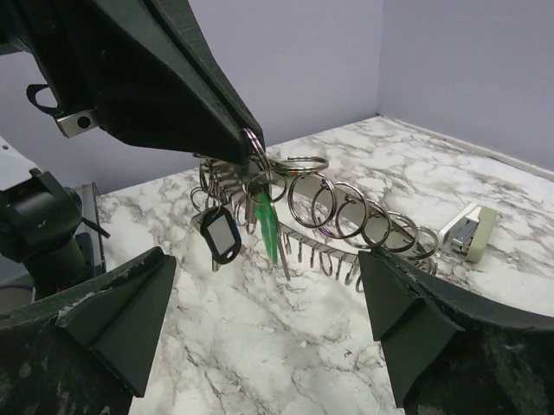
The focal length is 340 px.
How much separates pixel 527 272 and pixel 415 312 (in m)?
0.416

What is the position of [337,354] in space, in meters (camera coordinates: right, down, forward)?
(0.058, 0.146, 0.339)

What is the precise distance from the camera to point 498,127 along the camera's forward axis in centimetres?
66.9

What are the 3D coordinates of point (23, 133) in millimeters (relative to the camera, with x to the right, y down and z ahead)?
(-461, -138, 604)

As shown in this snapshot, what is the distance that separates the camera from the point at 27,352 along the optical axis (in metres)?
0.066

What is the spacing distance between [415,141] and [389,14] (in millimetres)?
328

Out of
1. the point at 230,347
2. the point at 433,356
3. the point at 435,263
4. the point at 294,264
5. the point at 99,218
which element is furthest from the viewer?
the point at 99,218

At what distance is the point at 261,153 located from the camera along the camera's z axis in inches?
5.50

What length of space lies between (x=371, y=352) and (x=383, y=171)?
39.2cm

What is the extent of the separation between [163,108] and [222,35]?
0.614 metres

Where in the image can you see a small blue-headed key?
(221, 236)

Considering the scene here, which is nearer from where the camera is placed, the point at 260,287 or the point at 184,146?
the point at 184,146

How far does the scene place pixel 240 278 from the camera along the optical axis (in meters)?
0.439

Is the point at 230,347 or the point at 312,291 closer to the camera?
the point at 230,347

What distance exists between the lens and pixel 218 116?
0.133 metres

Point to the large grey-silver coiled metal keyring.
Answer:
[346,215]

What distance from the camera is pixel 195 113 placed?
0.454 ft

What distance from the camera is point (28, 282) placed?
0.466 metres

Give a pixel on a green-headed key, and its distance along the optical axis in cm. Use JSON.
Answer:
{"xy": [266, 223], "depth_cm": 14.8}

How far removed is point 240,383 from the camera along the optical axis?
12.72 inches
